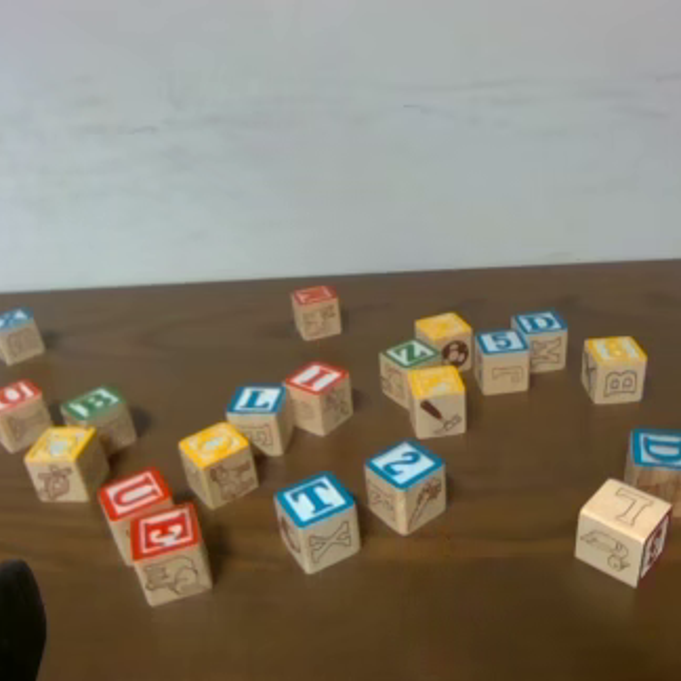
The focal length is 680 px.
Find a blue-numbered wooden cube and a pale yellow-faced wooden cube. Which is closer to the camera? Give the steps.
Blue-numbered wooden cube: at (408, 482), depth ≈ 32.7 cm
Pale yellow-faced wooden cube: at (66, 459), depth ≈ 36.4 cm
Comparison: 32.7 < 36.4
Closer: blue-numbered wooden cube
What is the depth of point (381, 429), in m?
0.42
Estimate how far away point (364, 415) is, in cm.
43.2
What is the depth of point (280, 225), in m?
0.60
